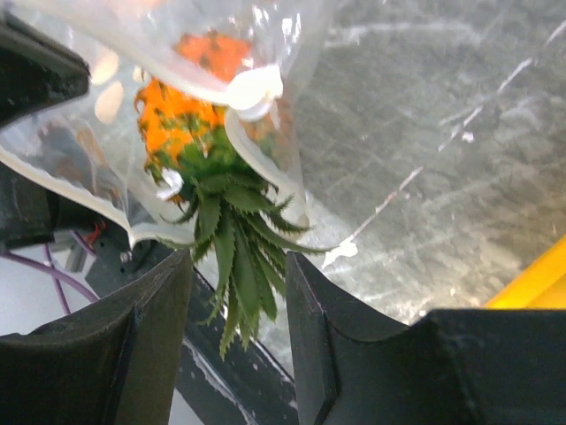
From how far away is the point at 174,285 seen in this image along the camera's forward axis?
114mm

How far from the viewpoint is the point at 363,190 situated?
1.069 ft

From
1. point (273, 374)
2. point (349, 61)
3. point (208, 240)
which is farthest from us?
point (273, 374)

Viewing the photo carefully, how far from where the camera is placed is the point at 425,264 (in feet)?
1.03

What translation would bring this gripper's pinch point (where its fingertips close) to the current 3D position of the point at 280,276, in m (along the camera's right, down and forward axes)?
(0.016, 0.019, 0.072)

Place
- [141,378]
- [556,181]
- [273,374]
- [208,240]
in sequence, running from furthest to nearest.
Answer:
[273,374] > [556,181] > [208,240] > [141,378]

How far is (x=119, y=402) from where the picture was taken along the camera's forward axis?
68 millimetres

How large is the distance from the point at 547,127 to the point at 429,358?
303 mm

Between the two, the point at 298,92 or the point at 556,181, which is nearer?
the point at 556,181

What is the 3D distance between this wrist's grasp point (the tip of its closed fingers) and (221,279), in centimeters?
6.5

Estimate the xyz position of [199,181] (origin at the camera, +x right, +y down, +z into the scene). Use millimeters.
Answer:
(-47, -18, 213)

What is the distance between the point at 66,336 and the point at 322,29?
322mm

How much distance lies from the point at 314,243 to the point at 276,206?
0.14 metres

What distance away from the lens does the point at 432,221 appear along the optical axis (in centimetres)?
30.9

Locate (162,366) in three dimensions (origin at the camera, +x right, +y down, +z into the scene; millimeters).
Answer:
(-32, 41, 99)

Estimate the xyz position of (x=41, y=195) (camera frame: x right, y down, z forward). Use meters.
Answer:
(-0.218, -0.016, 0.328)

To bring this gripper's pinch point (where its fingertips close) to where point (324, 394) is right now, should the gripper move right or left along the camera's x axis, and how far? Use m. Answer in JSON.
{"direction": "right", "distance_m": 0.025}

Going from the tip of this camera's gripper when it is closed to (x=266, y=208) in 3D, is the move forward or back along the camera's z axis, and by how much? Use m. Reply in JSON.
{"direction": "forward", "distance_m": 0.064}

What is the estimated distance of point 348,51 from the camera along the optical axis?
320mm

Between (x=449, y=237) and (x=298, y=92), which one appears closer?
(x=449, y=237)

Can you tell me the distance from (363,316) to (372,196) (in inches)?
9.81

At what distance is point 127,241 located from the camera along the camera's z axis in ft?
1.36

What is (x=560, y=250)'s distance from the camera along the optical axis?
22.9 cm

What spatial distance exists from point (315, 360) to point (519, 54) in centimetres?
29.1

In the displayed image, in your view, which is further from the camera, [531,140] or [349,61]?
[349,61]

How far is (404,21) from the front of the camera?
0.30 meters

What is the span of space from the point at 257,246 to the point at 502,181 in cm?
19.3
